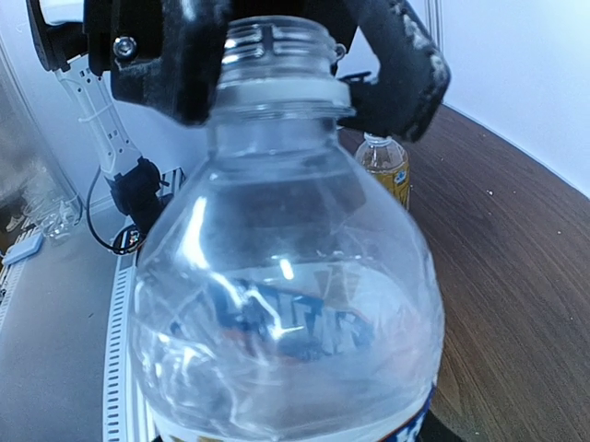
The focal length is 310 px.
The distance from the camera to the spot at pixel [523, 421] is 8.3 inches.
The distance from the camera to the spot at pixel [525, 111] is 20.2 inches.
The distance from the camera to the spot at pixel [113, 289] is 17.9 inches.
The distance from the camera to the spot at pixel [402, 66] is 1.9 inches.
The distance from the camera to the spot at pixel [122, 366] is 13.5 inches.
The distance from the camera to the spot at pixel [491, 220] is 16.5 inches.
